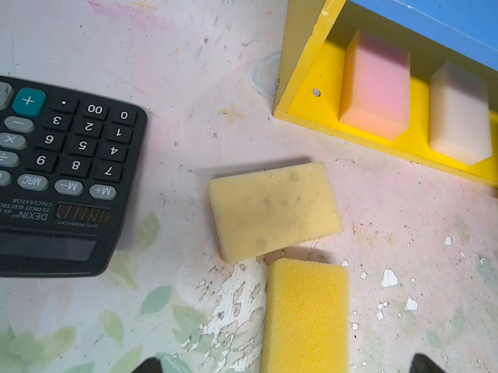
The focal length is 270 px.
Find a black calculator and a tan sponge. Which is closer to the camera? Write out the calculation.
Black calculator: pixel (25, 174), depth ≈ 19.1 cm
Tan sponge: pixel (270, 212), depth ≈ 24.1 cm
Depths: 19.1 < 24.1
Closer: black calculator
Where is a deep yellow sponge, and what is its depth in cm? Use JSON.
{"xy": [304, 336], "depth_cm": 22.1}
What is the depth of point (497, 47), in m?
0.19
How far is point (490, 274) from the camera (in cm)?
33.5
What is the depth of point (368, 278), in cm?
28.0
